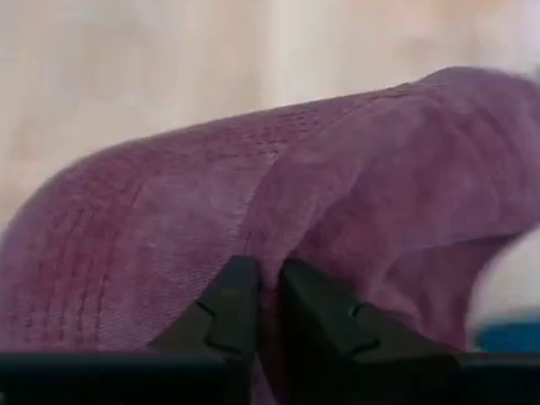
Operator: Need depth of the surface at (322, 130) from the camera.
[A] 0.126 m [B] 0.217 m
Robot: [A]
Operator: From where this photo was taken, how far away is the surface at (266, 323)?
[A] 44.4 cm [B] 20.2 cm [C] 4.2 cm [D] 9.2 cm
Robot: [D]
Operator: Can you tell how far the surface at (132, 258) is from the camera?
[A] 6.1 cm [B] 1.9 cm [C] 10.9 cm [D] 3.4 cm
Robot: [C]
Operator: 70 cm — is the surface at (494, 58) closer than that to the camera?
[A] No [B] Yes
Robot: [B]
